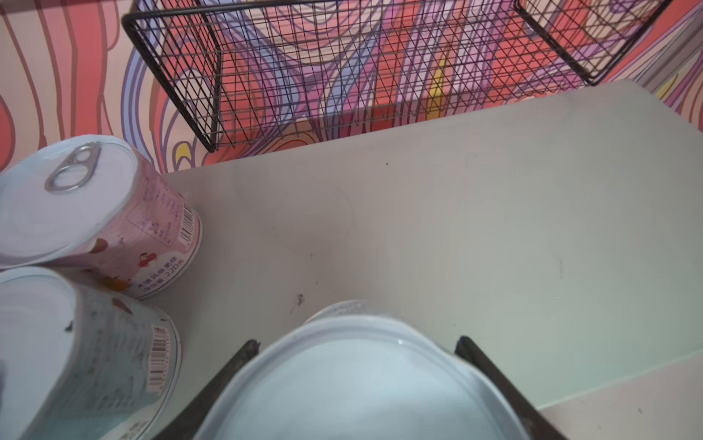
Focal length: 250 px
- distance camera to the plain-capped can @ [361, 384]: 62 mm
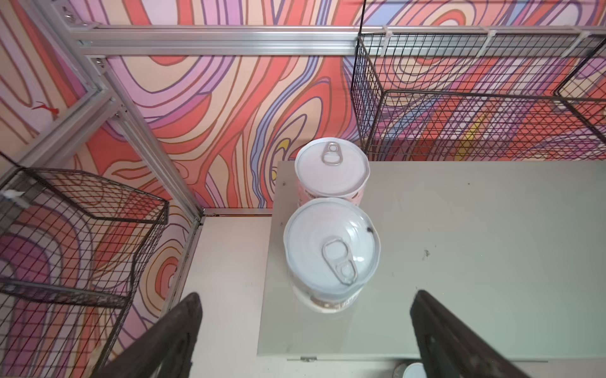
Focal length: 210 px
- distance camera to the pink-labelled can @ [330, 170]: 211 mm
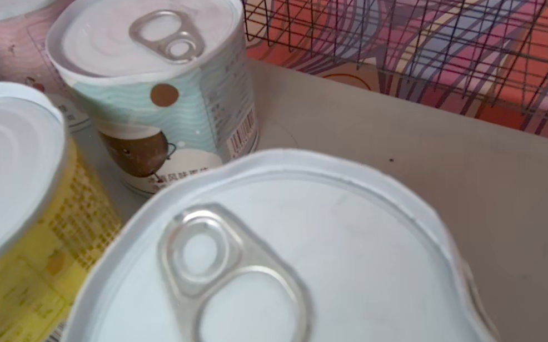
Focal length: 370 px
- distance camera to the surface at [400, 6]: 350 mm
